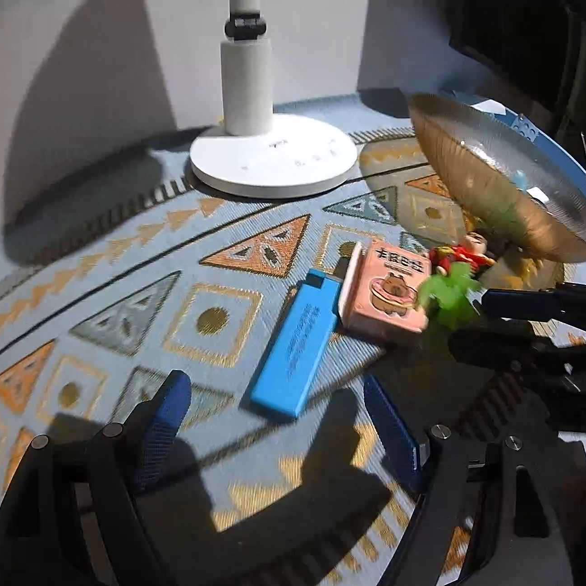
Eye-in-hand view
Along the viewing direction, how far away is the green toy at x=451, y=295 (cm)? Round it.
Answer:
12
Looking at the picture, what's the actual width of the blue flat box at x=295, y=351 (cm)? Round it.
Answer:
2
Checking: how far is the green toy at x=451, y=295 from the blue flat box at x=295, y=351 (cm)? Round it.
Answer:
9
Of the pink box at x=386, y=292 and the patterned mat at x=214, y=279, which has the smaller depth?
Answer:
pink box
